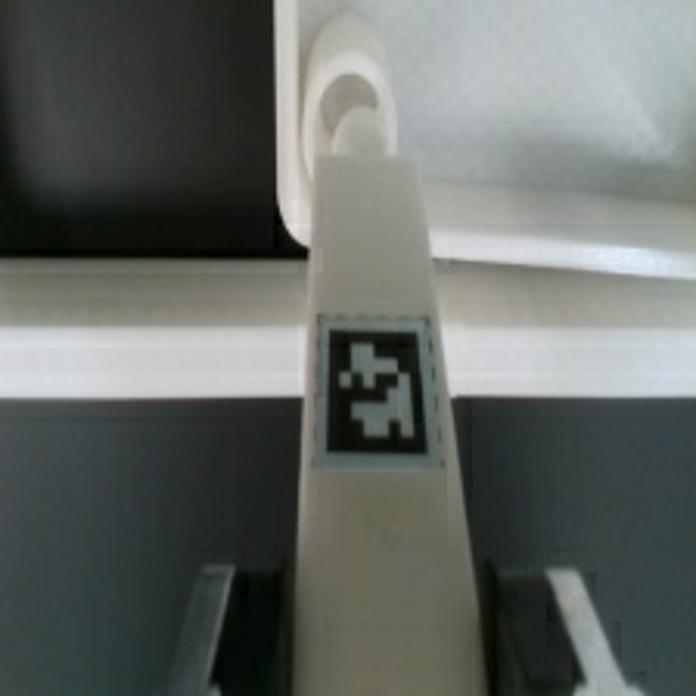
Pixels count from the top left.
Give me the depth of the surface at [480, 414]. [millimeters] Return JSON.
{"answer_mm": 251}
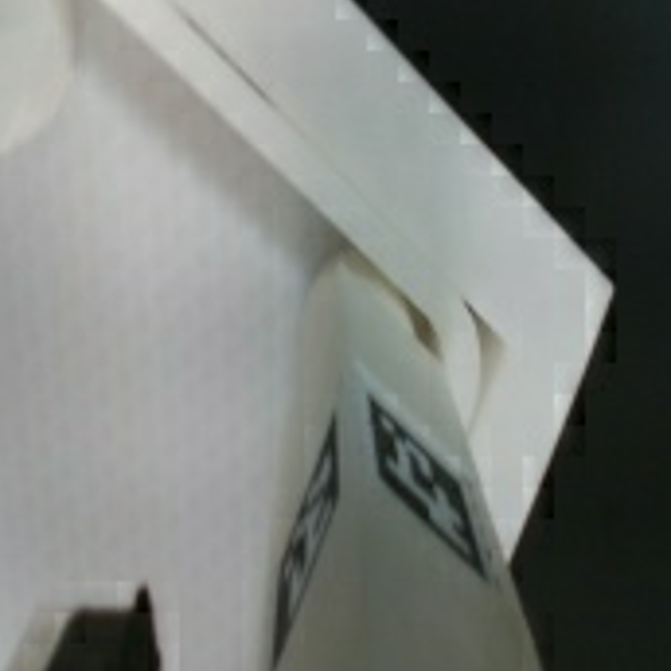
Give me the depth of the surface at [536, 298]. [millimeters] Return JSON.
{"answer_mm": 152}
